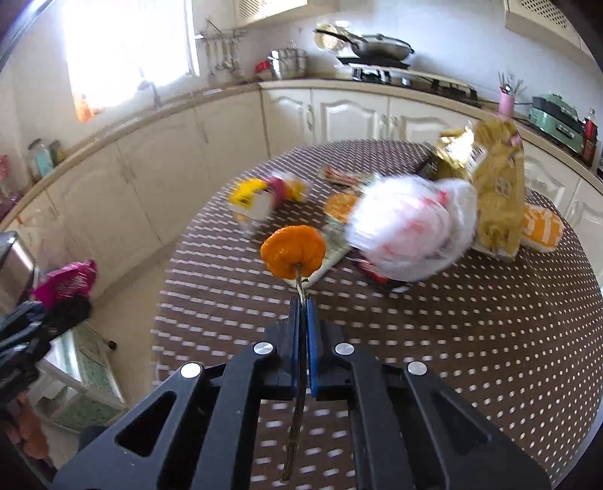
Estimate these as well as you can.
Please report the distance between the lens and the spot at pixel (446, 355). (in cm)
11.0 centimeters
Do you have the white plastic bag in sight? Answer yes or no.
yes
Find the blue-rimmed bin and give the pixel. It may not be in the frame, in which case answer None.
None
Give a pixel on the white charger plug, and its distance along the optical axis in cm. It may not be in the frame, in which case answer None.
None
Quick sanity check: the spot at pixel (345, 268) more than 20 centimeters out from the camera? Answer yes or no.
no
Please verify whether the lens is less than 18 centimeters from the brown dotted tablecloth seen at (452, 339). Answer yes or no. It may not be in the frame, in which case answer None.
yes
